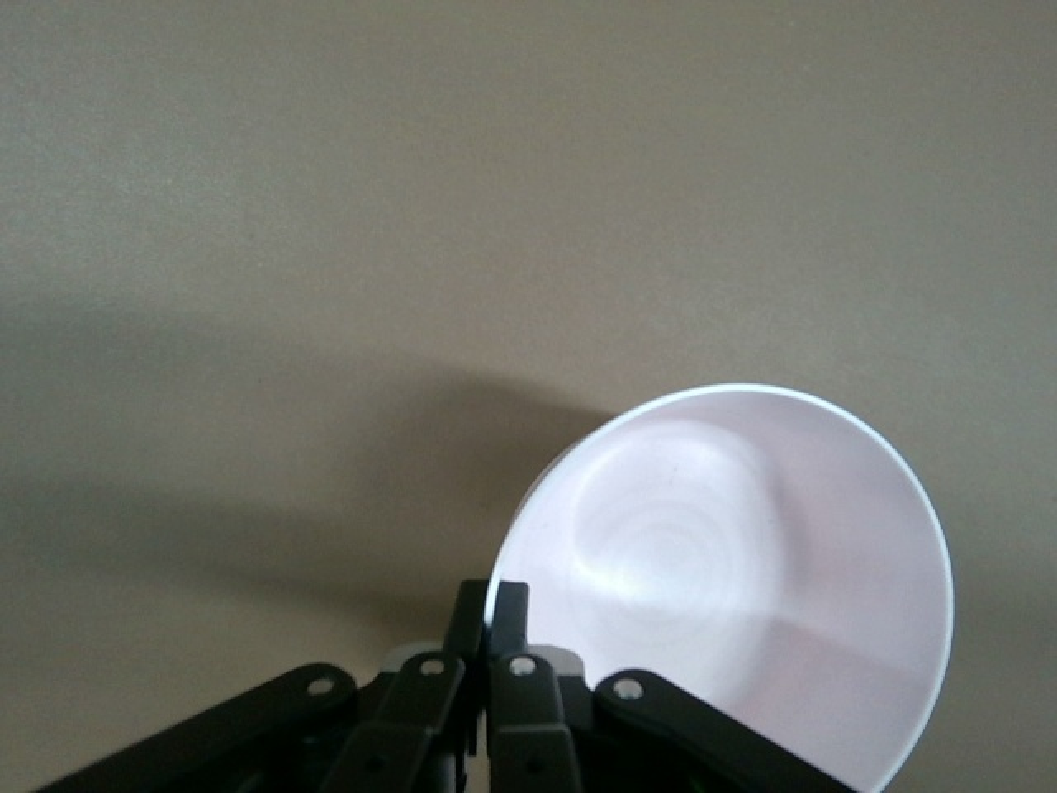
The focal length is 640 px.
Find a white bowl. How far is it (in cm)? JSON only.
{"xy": [735, 544], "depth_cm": 20.2}
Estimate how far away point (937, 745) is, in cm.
27.2
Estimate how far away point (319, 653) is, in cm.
23.9
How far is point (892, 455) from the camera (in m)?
0.16
